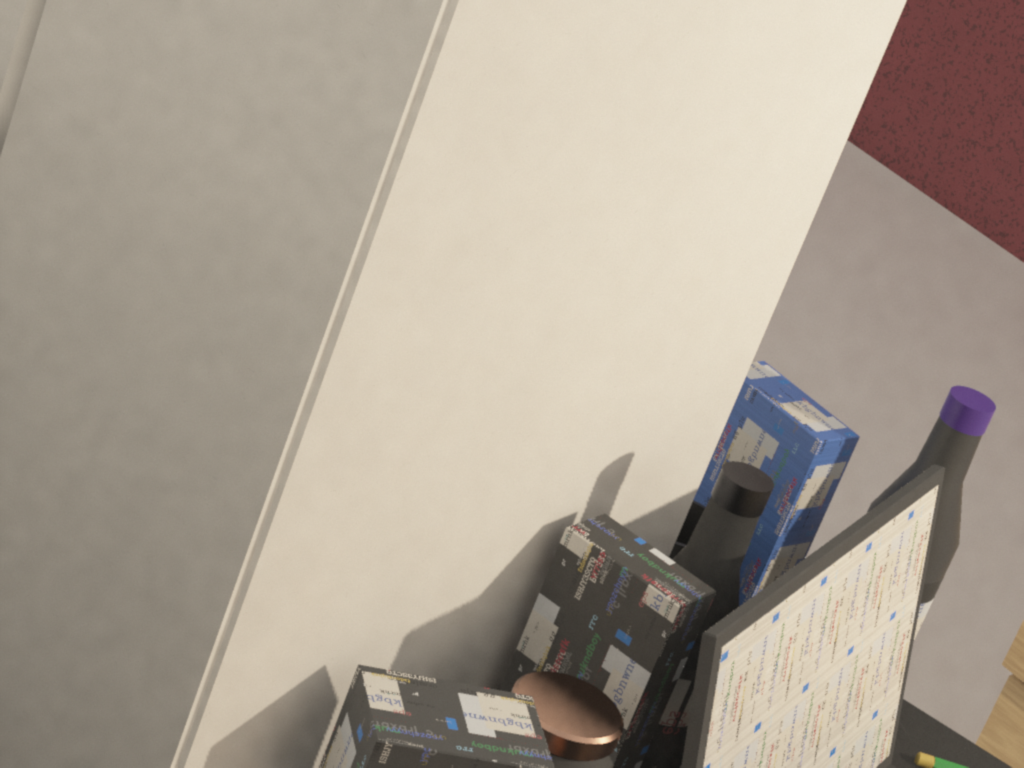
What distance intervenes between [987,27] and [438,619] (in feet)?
11.01

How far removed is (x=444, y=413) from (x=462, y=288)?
0.264ft

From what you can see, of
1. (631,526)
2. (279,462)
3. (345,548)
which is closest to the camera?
(279,462)

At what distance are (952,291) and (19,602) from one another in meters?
3.23

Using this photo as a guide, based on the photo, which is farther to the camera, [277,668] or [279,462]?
[277,668]

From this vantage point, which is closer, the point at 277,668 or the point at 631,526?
the point at 277,668

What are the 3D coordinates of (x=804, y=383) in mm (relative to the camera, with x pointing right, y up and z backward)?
(389, 1, -4124)

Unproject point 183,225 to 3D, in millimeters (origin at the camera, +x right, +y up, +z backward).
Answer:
(-147, 71, -1389)

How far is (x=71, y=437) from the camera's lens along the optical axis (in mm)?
1453

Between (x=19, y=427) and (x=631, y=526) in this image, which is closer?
(x=19, y=427)

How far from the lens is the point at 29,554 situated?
1.48m

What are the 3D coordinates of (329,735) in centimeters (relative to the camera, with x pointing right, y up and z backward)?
(-9.3, -17.9, -157.8)

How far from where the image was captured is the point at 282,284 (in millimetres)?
1364

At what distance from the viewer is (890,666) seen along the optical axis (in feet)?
6.08

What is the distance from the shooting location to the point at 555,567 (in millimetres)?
1665

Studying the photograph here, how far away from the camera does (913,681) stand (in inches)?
138.16

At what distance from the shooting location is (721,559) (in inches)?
66.42

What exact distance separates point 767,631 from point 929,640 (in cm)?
200.8

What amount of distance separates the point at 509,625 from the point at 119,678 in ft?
0.96

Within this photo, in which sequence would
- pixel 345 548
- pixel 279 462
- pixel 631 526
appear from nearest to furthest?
pixel 279 462
pixel 345 548
pixel 631 526

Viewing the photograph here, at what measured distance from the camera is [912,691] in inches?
137.33

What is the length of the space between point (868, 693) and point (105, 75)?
0.67 metres

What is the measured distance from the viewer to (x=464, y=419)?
1509mm
